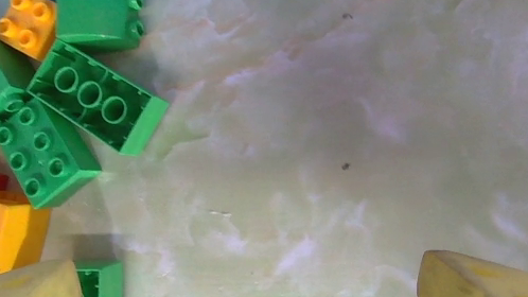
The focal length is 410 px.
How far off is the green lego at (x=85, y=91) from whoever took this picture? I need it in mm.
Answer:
204mm
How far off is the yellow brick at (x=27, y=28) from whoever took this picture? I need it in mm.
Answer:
217mm
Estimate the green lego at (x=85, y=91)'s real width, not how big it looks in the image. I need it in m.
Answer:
0.031m
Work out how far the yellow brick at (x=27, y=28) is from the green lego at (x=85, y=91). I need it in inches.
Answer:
2.1in
